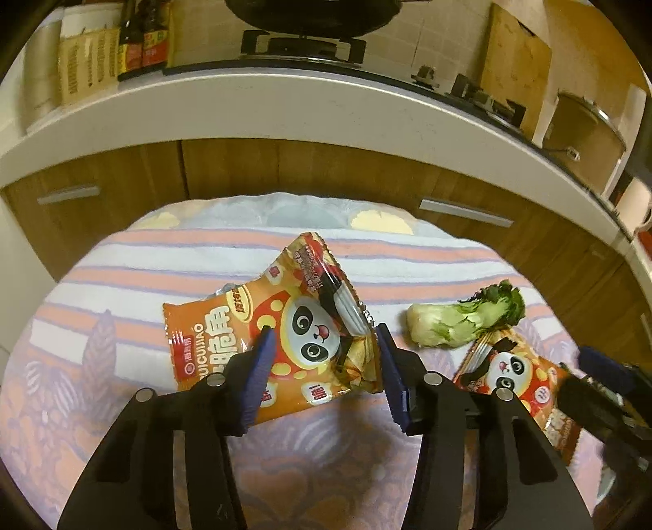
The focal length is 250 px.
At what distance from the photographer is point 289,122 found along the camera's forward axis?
0.521ft

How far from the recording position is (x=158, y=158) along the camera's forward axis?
0.567 feet

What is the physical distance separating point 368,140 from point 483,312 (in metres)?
0.149

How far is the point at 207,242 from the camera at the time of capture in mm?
155

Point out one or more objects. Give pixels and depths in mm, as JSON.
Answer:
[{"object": "cloth-covered counter", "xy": [122, 265], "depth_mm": 129}]

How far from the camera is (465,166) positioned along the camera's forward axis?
18.9cm

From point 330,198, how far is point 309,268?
0.369ft

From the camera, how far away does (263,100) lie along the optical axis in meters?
0.143

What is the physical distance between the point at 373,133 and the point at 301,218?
8.7cm

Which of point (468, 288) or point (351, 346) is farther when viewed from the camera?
point (468, 288)

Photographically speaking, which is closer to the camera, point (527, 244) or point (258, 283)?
point (258, 283)

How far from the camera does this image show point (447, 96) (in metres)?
0.224

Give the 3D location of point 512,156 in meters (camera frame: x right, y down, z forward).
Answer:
(0.183, -0.111, 0.176)

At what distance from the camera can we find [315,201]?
208 mm

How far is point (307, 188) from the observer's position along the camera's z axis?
0.715ft

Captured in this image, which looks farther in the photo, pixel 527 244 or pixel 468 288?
pixel 527 244

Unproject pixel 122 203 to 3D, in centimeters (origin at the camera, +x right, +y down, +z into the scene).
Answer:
(-21.8, -7.1, 19.6)

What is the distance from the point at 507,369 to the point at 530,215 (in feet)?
0.822
